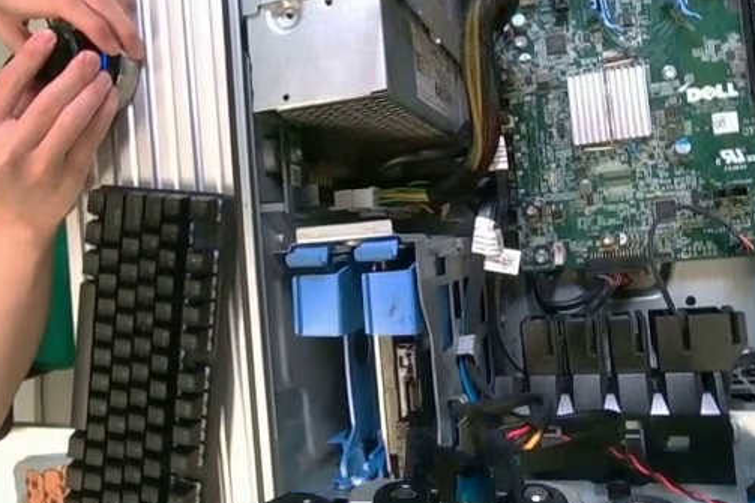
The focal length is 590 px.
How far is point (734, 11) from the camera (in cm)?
32.1
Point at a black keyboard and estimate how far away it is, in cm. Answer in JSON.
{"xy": [149, 302], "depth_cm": 42.9}
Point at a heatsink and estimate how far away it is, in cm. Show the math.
Pixel: (610, 107)
Endpoints: (570, 107), (647, 100)
Apparent size = sqrt((647 - 570)**2 + (107 - 100)**2) = 77 px
Actual size ~ 4.2 cm
Depth = focal length * actual size / apparent size = 590 * 4.2 / 77 = 32.2 cm
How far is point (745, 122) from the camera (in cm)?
31.9
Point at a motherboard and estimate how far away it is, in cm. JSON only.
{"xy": [697, 44], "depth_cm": 32.7}
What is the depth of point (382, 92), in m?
0.234
